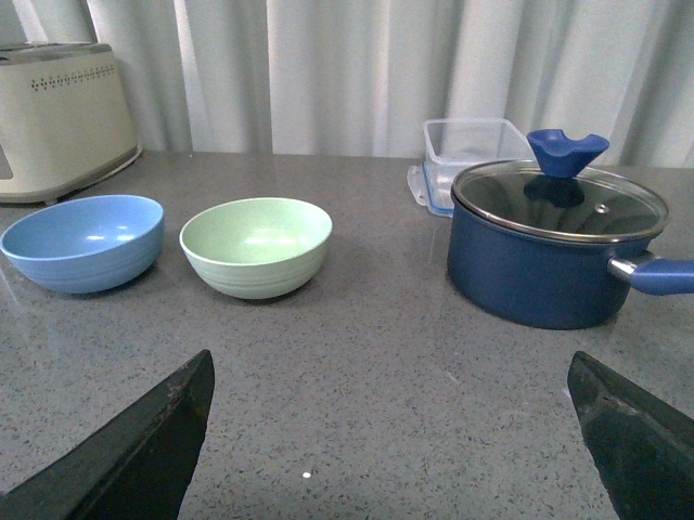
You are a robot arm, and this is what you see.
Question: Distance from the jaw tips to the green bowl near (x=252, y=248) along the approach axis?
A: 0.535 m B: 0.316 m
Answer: B

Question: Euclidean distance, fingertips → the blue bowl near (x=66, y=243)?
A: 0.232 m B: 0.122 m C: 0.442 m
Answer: C

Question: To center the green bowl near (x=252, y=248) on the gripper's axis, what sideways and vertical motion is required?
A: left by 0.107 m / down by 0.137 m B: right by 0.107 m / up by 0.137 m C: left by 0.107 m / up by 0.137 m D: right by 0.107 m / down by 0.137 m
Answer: A

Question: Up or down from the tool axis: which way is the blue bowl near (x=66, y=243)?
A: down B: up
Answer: A

